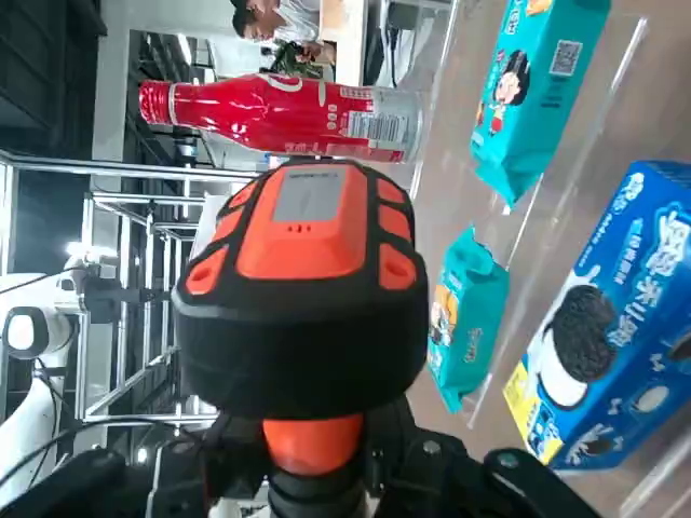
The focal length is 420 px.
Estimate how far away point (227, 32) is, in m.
5.59
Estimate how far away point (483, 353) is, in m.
0.29
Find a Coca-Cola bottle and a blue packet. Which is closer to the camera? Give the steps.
Coca-Cola bottle: at (267, 112), depth ≈ 27.4 cm
Blue packet: at (547, 37), depth ≈ 20.0 cm
Compare the depths: 20.0 < 27.4
Closer: blue packet
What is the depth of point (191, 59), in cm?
603.9
